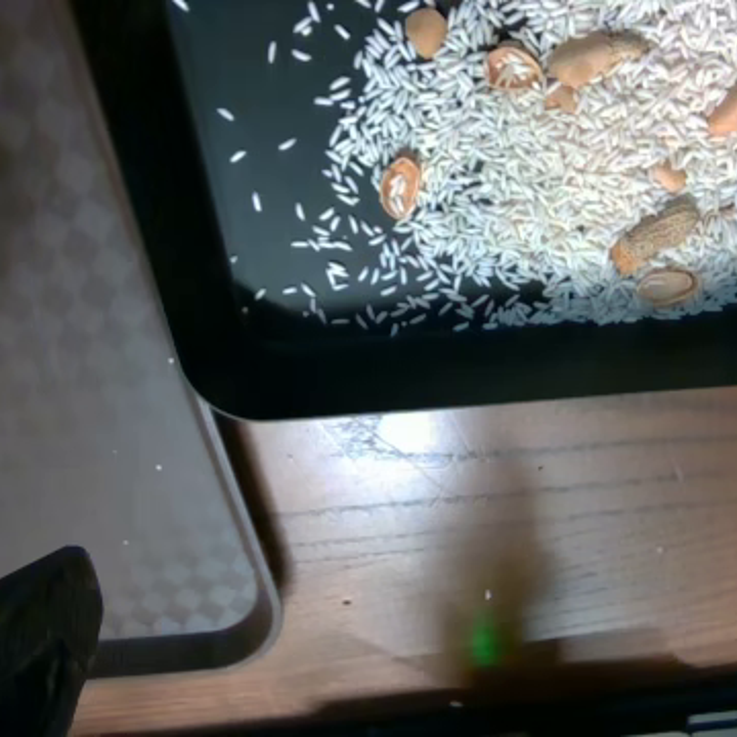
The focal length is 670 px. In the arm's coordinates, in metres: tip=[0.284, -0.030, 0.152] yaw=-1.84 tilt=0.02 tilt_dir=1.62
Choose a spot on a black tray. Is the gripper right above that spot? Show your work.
Black tray: at (275, 367)
Where the gripper would land: (427, 274)
Offset right in the image ≈ -0.058 m
Offset up in the image ≈ -0.036 m
Image right, in the arm's axes = (cos(yaw), sin(yaw)) = (cos(-1.84), sin(-1.84)) = (-0.266, -0.964)
Image up, in the arm's axes = (-sin(yaw), cos(yaw)) = (0.964, -0.266)
Move = offset right × image right + offset up × image up = -0.058 × (-0.266, -0.964) + (-0.036) × (0.964, -0.266) = (-0.019, 0.065) m
Target = tip + move = (0.284, -0.030) + (-0.019, 0.065) = (0.265, 0.035) m
Distance to move = √((-0.019)² + 0.065²) = 0.068 m
Lined up (within 0.02 m)? 0.068 ≥ 0.02, so no
